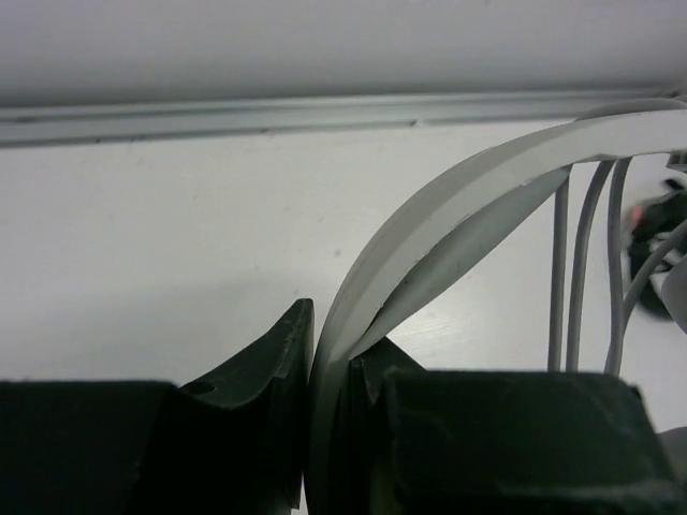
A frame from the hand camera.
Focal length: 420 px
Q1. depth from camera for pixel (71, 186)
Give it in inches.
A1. Around 18.1 in.

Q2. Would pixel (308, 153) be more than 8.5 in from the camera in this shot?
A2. Yes.

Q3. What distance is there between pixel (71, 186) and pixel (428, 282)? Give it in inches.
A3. Around 19.2 in.

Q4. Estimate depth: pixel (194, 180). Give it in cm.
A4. Around 49.1 cm.

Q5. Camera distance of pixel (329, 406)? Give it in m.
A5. Around 0.097 m.

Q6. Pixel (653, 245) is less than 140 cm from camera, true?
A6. Yes.

